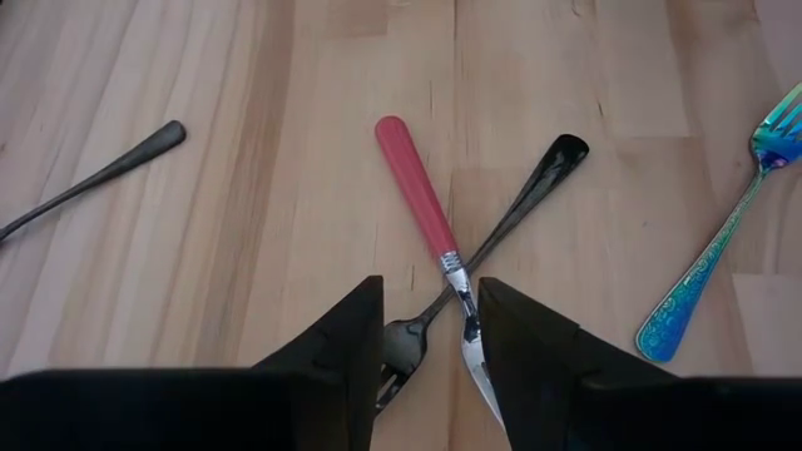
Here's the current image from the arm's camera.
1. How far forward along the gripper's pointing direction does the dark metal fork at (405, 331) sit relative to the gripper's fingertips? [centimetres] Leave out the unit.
7.5
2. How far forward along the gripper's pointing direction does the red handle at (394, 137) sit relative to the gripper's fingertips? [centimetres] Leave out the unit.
15.4
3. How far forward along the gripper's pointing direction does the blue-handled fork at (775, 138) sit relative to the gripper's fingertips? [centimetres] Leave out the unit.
12.5
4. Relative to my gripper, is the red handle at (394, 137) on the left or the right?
left
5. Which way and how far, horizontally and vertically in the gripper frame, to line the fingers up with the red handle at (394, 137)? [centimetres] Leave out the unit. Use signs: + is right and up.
[-1.7, 2.4]
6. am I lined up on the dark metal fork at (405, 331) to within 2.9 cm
No
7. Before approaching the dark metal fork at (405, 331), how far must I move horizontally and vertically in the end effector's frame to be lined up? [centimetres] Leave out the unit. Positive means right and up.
[-1.0, -6.1]
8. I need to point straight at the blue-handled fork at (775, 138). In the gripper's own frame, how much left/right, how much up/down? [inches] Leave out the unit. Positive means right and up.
[7.5, 1.1]
